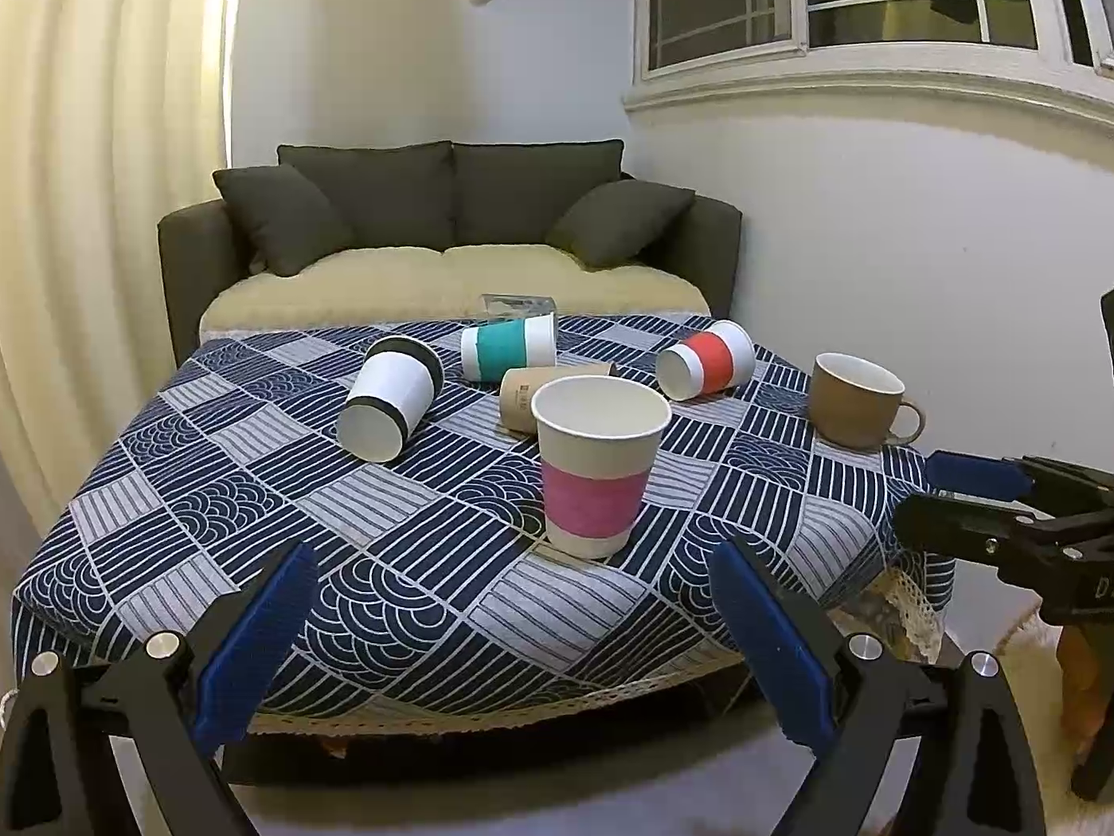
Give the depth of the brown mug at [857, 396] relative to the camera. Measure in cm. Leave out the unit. 36.5
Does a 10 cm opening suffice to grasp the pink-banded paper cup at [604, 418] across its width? yes
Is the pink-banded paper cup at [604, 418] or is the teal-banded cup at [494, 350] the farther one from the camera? teal-banded cup
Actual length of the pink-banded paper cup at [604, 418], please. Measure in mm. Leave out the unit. 106
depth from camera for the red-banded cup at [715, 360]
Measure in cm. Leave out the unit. 45.7
